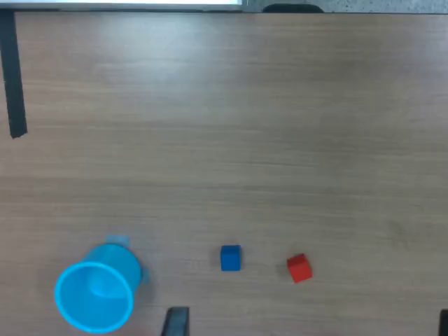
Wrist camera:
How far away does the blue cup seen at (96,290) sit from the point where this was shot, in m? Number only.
0.611
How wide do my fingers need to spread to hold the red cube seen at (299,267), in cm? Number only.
2.9
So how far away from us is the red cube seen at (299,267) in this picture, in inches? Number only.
22.1
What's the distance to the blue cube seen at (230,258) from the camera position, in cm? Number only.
56.3
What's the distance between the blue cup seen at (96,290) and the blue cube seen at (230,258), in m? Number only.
0.202
